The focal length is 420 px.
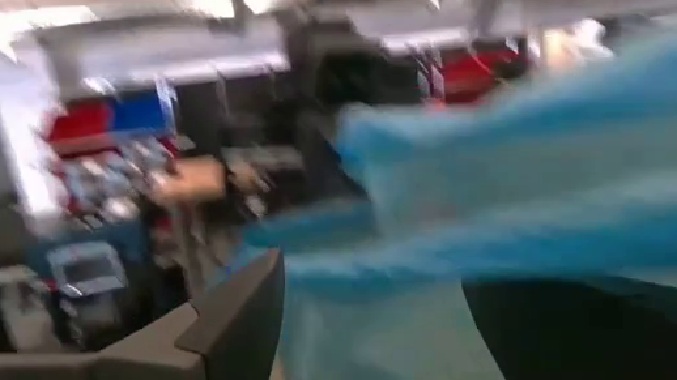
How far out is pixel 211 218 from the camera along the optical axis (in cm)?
342.8

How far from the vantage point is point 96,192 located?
2.455 metres

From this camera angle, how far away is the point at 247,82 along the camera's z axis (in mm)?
4271

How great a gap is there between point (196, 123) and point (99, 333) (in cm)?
231.1

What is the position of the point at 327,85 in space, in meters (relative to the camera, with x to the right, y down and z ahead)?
(-0.008, -0.075, 0.304)

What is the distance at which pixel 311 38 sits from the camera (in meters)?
0.320

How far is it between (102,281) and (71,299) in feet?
0.740

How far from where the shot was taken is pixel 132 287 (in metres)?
2.415

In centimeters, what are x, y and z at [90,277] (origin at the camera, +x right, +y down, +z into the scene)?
(-134.6, 47.5, 225.9)

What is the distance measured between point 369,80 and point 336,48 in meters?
0.033

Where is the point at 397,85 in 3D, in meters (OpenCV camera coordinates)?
(0.044, -0.078, 0.317)

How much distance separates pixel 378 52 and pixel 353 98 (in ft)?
0.121

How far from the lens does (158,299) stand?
2529mm

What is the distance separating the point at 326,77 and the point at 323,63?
10 millimetres

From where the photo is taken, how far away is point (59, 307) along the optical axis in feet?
7.545

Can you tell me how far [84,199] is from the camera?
8.017ft

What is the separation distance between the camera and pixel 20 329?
2.526 metres
